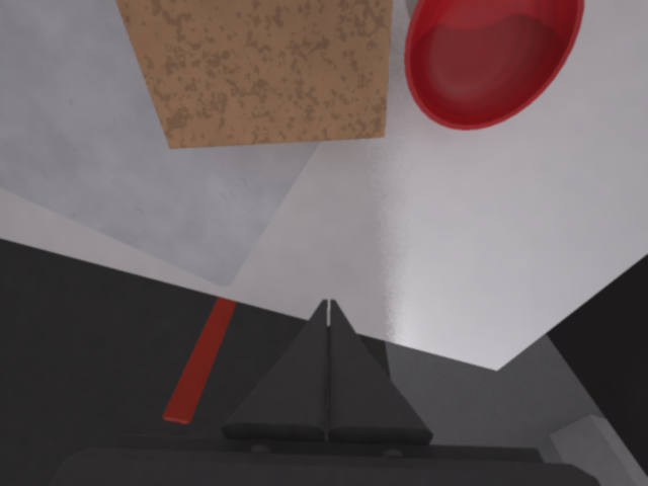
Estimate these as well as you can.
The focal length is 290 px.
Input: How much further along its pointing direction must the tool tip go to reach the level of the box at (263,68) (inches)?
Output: 2.5 in
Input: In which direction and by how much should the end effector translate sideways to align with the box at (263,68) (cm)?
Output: left: 3.2 cm
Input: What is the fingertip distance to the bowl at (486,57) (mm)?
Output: 171 mm
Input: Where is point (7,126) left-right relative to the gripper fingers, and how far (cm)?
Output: left: 23.2 cm
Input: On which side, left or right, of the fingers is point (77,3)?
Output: left
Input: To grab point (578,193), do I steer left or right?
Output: right
